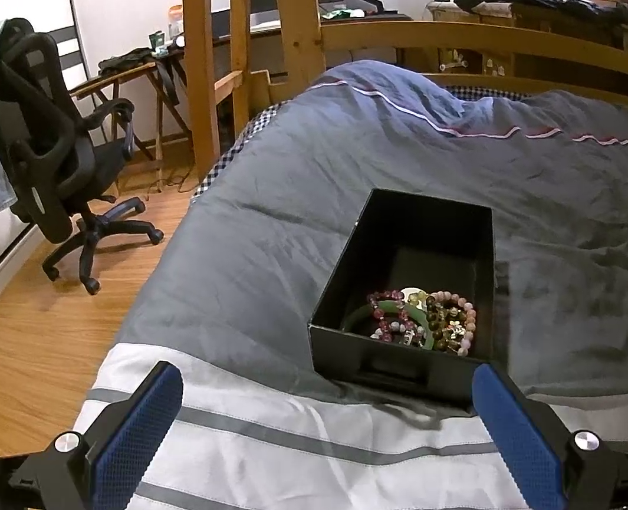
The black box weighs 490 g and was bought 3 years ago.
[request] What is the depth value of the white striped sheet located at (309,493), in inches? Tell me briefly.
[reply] About 6.7 inches from the camera.
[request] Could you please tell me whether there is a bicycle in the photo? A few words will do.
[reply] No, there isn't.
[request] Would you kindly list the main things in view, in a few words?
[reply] Bed, duvet, black box, bracelets, office chair
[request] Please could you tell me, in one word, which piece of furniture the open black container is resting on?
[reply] Bed
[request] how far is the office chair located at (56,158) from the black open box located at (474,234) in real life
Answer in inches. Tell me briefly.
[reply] Roughly 49.4 inches.
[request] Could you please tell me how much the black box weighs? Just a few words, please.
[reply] 490 g
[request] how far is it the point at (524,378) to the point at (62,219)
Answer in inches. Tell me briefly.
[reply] Just about 55.3 inches.
